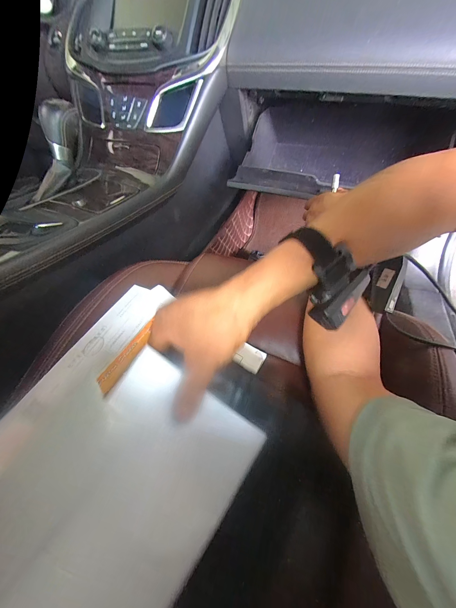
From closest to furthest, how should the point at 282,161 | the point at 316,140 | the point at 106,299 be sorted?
the point at 106,299 → the point at 316,140 → the point at 282,161

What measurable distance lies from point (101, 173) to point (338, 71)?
0.46 m

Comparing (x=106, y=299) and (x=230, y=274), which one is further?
(x=230, y=274)

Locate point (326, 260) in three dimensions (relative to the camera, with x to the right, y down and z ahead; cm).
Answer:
(8.8, -3.9, 21.5)

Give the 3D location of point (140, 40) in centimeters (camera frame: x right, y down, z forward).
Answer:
(-15.9, -47.7, 43.5)

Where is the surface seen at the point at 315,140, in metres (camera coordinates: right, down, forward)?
(0.220, -0.412, 0.605)

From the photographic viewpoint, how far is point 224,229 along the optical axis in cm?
71.1

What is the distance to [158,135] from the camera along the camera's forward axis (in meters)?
0.47

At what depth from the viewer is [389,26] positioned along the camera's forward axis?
1.017ft

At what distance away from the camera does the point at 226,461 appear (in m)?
0.23

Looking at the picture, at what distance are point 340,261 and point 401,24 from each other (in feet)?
1.22

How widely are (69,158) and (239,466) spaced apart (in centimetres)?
55.1

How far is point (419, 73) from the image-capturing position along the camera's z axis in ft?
1.16

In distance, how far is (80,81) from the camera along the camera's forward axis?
0.50 meters

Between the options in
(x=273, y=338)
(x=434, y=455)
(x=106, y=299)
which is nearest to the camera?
(x=434, y=455)

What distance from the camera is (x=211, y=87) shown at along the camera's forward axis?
461 mm

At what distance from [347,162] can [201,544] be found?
73.6 centimetres

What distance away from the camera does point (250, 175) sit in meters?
0.51

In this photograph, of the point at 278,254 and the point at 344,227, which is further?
the point at 344,227

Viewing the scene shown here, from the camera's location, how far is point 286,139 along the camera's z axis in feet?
2.04

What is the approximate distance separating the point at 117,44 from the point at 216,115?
0.21 m

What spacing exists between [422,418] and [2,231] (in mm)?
478

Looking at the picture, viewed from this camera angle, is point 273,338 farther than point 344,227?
Yes
